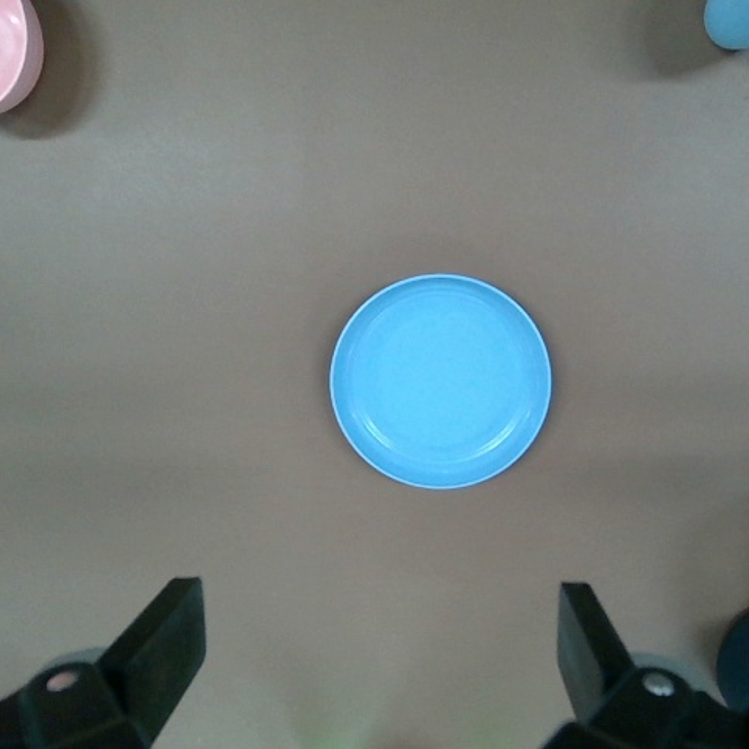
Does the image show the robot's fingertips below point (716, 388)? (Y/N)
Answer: Y.
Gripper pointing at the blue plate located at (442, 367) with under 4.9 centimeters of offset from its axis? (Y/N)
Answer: Y
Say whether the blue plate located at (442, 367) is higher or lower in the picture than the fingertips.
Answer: The blue plate located at (442, 367) is higher in the picture.
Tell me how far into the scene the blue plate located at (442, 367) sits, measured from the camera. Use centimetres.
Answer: It's roughly 55.9 centimeters from the lens.
